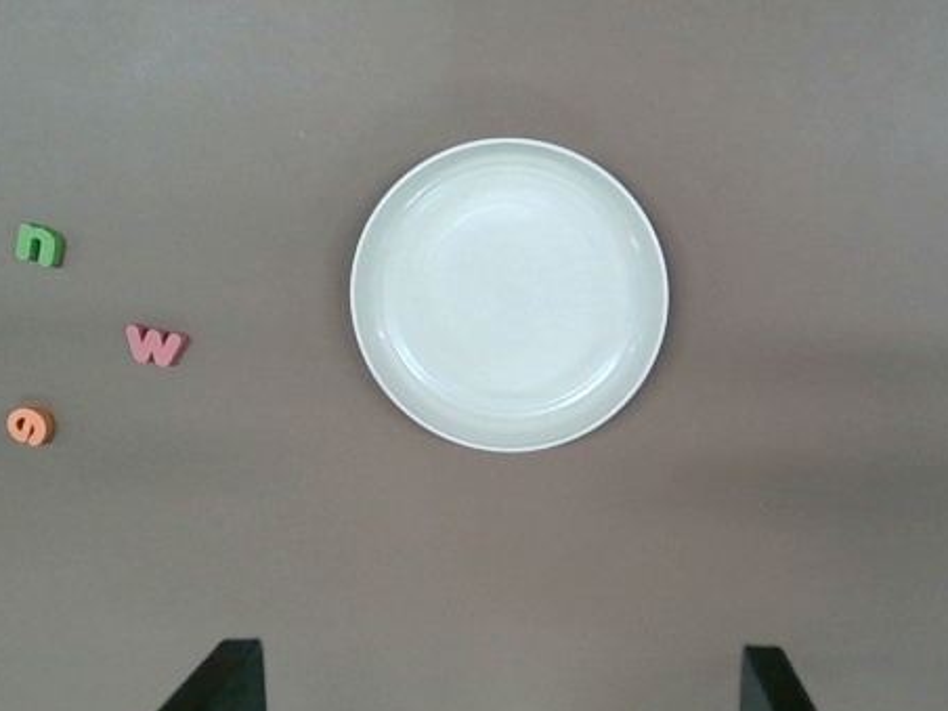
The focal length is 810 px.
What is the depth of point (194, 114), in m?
0.500
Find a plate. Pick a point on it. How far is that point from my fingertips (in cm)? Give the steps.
Where the fingertips would meet: pixel (509, 663), depth ≈ 16.4 cm
Plate: pixel (508, 290), depth ≈ 52.5 cm
Ahead = object depth - fingertip depth = 52.5 - 16.4 = 36.1 cm
Right of the fingertips ≈ -2.4 cm
Down from the fingertips ≈ -11.0 cm
Total distance = sqrt(ahead^2 + right^2 + down^2) = sqrt(36.1^2 + (-2.4)^2 + (-11.0)^2) = 37.8 cm
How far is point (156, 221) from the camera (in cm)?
51.7
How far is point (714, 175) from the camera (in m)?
0.512
